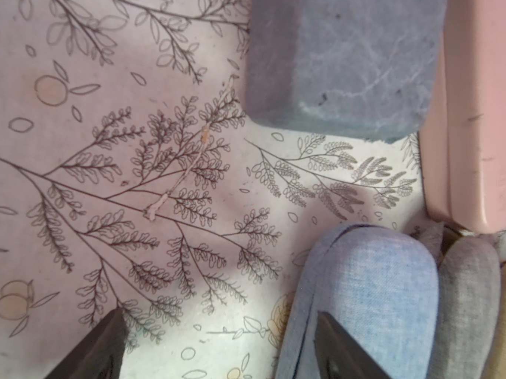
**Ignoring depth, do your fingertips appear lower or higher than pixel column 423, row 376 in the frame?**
In the frame, the fingertips appear higher than pixel column 423, row 376.

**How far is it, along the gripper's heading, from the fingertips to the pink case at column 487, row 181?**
Looks like 46mm.

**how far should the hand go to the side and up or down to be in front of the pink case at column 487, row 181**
Move 128mm right and 32mm up.

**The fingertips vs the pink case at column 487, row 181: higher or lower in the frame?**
The fingertips are lower in the frame.

